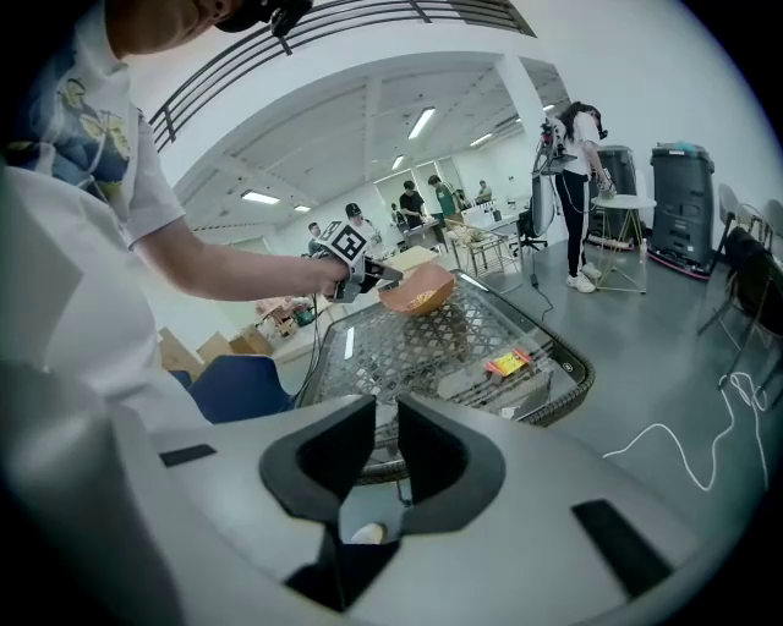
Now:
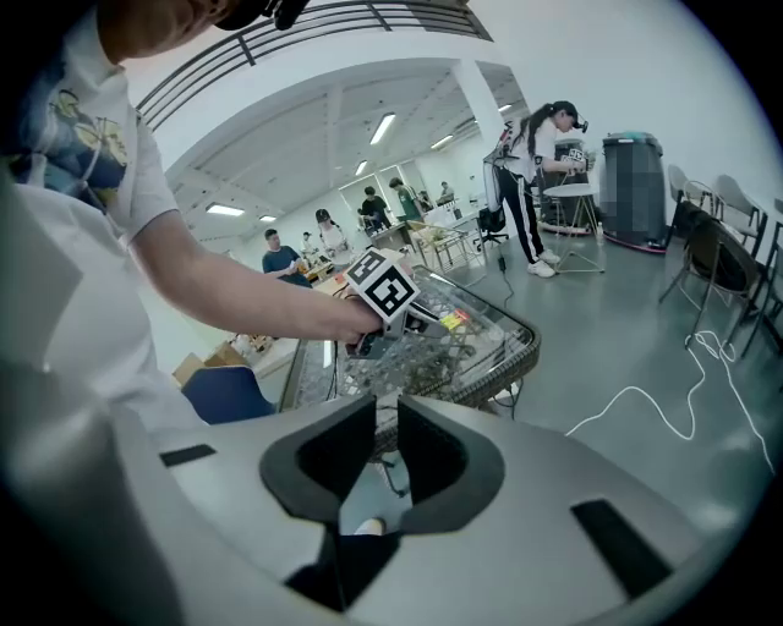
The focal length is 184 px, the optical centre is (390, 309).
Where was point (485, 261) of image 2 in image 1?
[521, 267]
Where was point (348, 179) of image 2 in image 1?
[384, 173]
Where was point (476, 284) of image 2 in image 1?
[511, 292]
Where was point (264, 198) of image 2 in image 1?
[300, 188]
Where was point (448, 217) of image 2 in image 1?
[486, 218]
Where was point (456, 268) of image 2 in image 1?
[491, 272]
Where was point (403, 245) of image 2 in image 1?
[435, 243]
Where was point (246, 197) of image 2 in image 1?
[281, 186]
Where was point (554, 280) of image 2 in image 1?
[594, 297]
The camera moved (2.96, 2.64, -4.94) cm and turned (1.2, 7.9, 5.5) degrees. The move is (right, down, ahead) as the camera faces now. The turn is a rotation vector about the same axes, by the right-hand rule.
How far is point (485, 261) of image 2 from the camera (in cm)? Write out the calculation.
Same point in image 1: (521, 267)
Lens distortion: too large to triangulate
Depth by eye ≈ 200.4 cm
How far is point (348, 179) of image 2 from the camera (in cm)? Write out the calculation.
Same point in image 1: (384, 173)
Lens distortion: too large to triangulate
Depth by eye ≈ 492.9 cm
